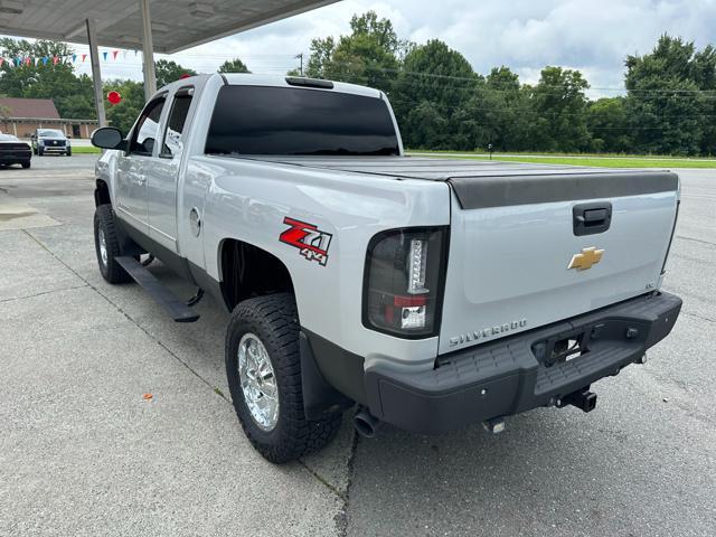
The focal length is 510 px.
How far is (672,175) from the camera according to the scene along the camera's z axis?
8.66ft

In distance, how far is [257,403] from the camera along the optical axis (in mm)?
2771

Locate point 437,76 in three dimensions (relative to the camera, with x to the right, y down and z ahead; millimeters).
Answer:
(10017, -24026, 63781)

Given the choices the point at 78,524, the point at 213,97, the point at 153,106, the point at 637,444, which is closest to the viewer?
the point at 78,524

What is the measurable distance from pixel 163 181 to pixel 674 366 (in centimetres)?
406

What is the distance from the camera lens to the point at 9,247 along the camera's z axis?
7.39 metres

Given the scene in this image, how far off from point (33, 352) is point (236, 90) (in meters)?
2.54

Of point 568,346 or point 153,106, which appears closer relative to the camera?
point 568,346

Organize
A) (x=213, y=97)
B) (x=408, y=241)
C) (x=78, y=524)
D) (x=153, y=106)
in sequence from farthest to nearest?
(x=153, y=106) → (x=213, y=97) → (x=78, y=524) → (x=408, y=241)

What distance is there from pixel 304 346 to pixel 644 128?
72471 mm

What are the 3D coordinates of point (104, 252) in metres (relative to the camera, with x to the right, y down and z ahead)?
(-2.81, -0.18, 5.65)

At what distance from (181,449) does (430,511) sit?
1.35 metres

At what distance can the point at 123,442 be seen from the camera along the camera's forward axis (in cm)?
279

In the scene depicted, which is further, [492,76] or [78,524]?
[492,76]

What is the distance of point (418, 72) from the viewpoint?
65.1 metres

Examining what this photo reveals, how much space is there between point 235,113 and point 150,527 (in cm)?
262

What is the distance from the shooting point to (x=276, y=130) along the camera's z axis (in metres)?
3.81

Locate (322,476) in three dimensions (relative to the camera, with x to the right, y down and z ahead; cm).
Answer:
(-18, 104, 255)

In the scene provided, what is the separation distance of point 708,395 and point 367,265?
117 inches

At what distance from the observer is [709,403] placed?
335cm

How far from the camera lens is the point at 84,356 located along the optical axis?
3865 mm

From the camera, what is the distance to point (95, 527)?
2184 mm

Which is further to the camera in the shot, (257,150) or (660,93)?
(660,93)
